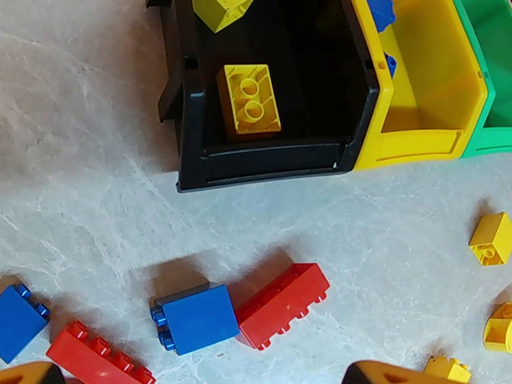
Prompt: When packing items in order from the camera's right side to its left side, would the gripper be packed before the red oblong lego at (267, 315)? Answer in JSON.
Response: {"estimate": "no"}

Prompt: Would a small leftward step of the gripper, as seen by the wrist camera, shrink its side-to-side gap to the red oblong lego at (267, 315)? Answer in JSON.
Response: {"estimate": "no"}

Prompt: Which side edge, left or right, could the blue lego at (13, 318) reach with the shorter sideways trip? Answer in JSON.
Response: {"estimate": "left"}

